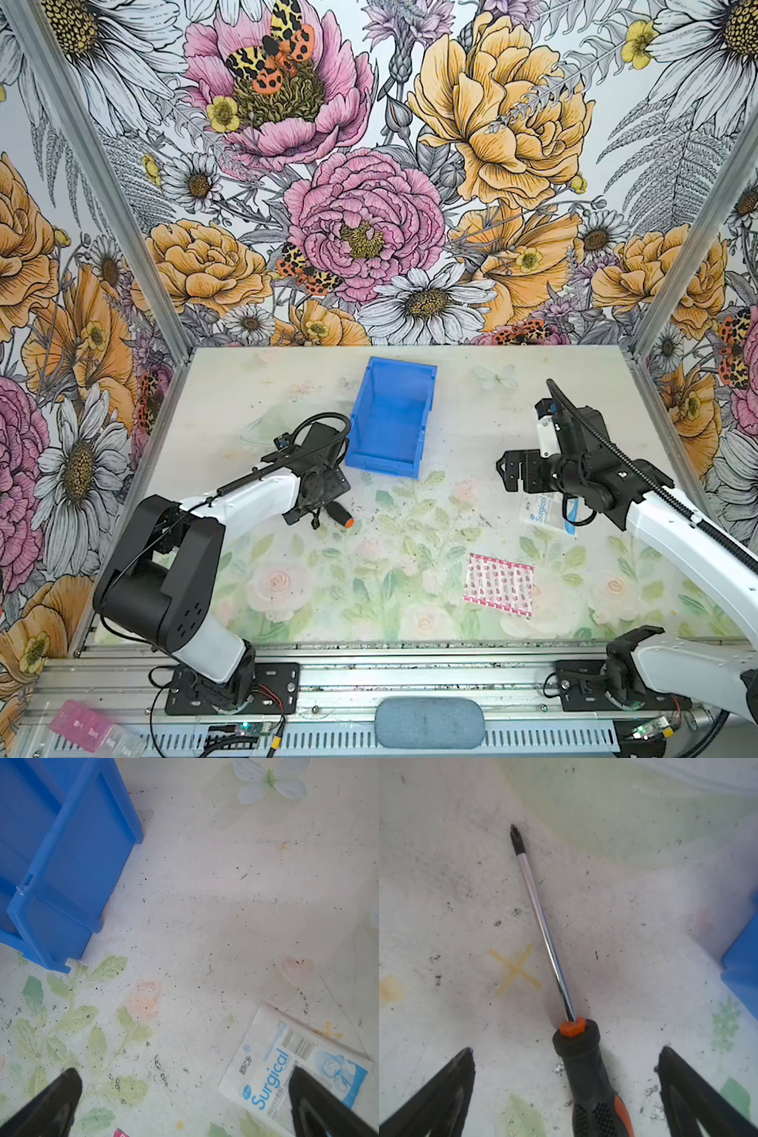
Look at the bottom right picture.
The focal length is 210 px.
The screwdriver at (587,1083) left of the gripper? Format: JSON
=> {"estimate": false}
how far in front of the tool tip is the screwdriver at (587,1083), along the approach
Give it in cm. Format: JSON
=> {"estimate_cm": 0.9}
